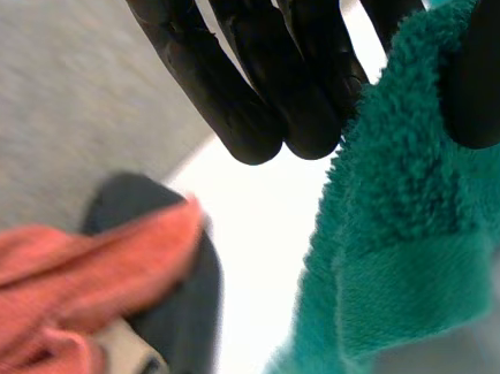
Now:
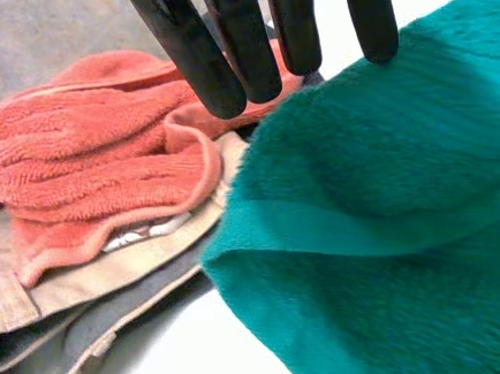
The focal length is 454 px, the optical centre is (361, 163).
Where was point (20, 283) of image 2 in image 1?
out of view
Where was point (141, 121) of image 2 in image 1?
[18, 330]
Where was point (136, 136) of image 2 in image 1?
[14, 348]
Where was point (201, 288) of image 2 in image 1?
out of view
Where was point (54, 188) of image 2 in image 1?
out of view
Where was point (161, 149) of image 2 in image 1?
[44, 353]
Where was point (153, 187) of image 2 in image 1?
out of view
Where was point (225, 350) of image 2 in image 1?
out of view
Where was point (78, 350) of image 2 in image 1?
out of view
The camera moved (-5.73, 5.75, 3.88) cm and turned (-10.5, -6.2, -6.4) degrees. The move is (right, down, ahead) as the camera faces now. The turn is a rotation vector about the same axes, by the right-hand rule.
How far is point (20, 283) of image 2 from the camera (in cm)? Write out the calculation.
Match in image 1: out of view, so can't triangulate
Estimated depth: about 24.3 cm
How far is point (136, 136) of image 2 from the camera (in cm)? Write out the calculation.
Match in image 1: (14, 348)
Lens distortion: small
With the camera's turn undone = (14, 348) rotated by (10.5, 6.2, 6.4) degrees = (88, 216)
Parallax in y = 216 - 136 = 80 px
Pixels from centre = 216 - 163 = 53 px
Depth = (focal length * move down - pixels from centre * move ahead) / parallax = (454 * 5.75 - 53 * 3.88) / 80 = (2610.5 - 205.64) / 80 = 2404.86 / 80 = 30.1 cm
